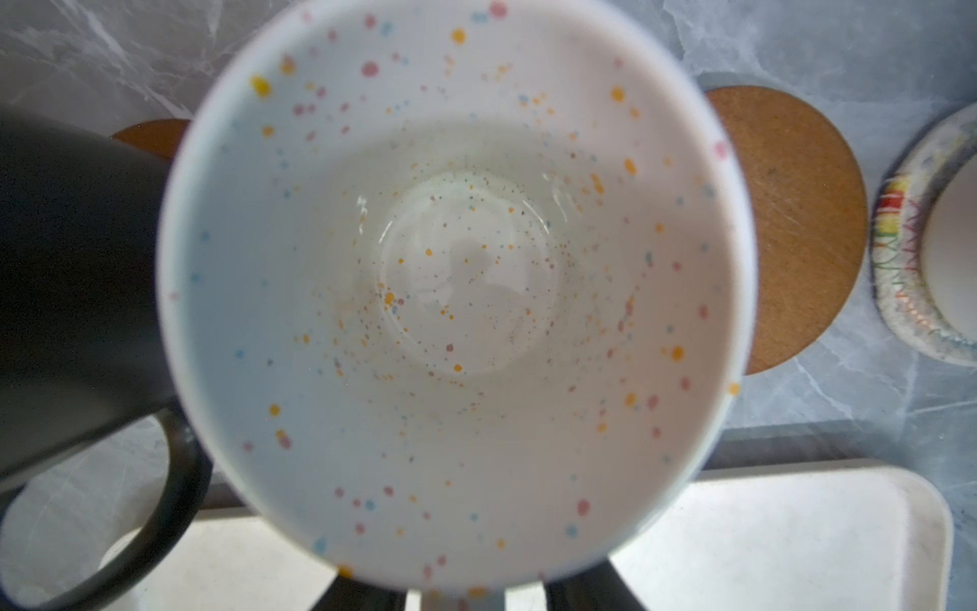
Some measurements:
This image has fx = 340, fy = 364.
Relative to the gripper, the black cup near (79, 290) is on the left.
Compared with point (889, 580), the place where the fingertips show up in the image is higher.
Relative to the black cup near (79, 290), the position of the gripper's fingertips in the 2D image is lower.
